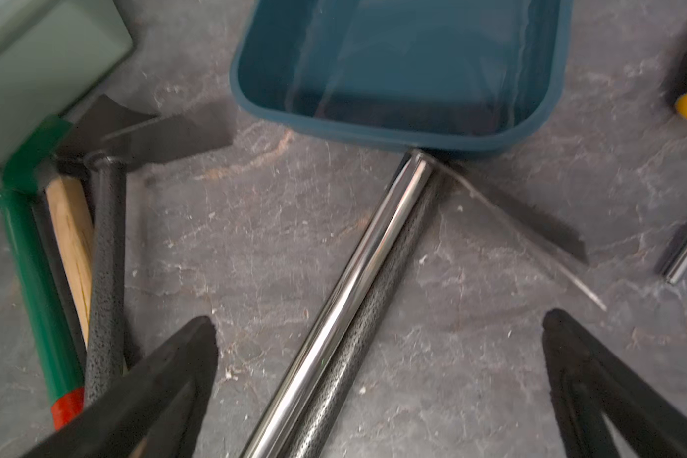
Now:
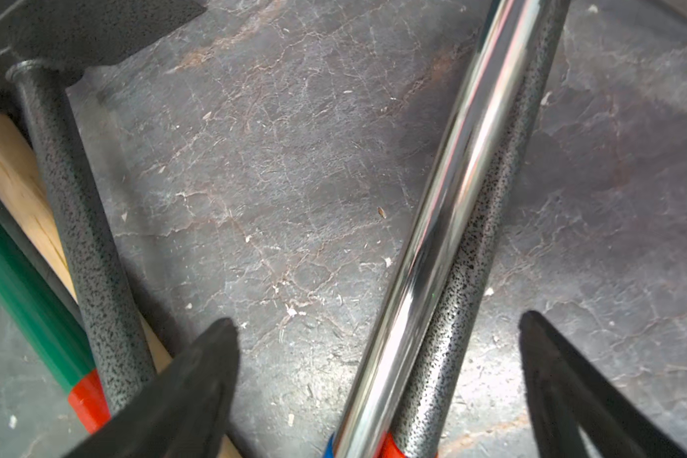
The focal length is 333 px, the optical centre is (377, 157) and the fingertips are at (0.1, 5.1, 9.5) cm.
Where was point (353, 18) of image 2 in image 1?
[320, 175]
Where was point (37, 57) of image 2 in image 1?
[118, 156]
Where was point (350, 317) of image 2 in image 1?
[267, 389]
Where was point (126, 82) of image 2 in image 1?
[166, 177]
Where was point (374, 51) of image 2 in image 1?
[327, 200]
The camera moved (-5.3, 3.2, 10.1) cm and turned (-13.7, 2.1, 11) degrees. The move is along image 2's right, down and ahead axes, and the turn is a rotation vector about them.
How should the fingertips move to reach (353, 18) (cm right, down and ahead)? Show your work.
In image 1: (320, 175)
Lens distortion: small, but non-square pixels can throw off triangulation
Depth ≈ 20.1 cm
Right of the camera ≈ -1.4 cm
Down from the camera ≈ -7.8 cm
From the fingertips = (right, down, depth) - fingertips = (-1.4, -7.8, 20.1) - (0.1, 5.1, 9.5) = (-1.5, -12.9, 10.6) cm
Would the fingertips close on that exact spot? no
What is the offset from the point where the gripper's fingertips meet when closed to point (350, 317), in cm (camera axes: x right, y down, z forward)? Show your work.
In image 1: (267, 389)
Lens distortion: small, but non-square pixels can throw off triangulation
Depth ≈ 18.6 cm
Right of the camera ≈ -1.5 cm
Down from the camera ≈ 8.4 cm
From the fingertips = (right, down, depth) - fingertips = (-1.5, 8.4, 18.6) - (0.1, 5.1, 9.5) = (-1.6, 3.3, 9.1) cm
Would the fingertips close on that exact spot? no
